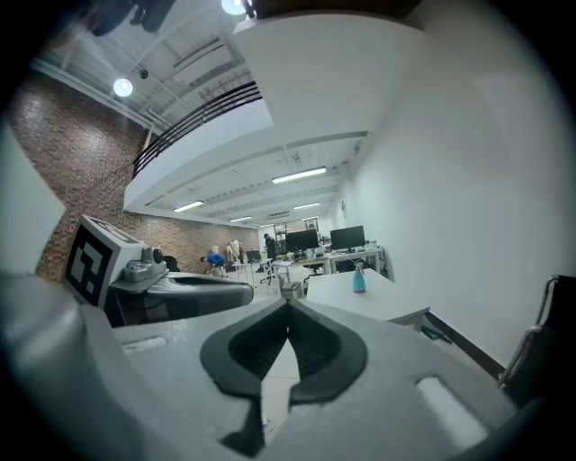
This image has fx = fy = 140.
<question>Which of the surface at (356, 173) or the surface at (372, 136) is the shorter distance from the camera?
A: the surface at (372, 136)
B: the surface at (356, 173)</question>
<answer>A</answer>
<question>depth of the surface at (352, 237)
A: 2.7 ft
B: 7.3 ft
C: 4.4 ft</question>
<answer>B</answer>
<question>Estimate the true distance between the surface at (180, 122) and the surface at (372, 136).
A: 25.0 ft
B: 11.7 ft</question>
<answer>B</answer>
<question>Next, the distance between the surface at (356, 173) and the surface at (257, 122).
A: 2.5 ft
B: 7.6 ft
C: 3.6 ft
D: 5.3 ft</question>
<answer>B</answer>
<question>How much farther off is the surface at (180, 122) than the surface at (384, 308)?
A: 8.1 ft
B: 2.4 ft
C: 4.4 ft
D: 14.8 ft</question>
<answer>C</answer>
